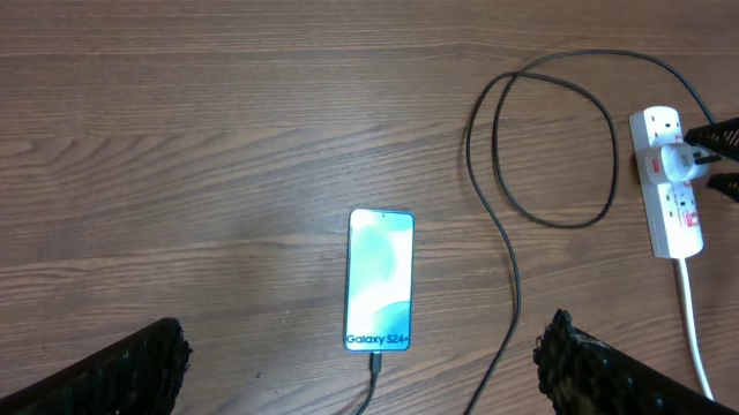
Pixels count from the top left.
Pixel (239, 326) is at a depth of 0.40 meters.
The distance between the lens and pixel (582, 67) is 0.52 meters.
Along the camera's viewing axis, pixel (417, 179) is 0.45 meters out.
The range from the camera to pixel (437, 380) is 0.44 meters.
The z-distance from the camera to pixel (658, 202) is 0.50 meters.
